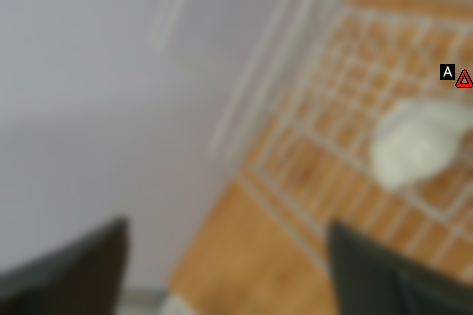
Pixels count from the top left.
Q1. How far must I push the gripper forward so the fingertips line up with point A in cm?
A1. 25.1 centimetres

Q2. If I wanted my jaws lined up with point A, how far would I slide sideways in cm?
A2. 24.4 centimetres right

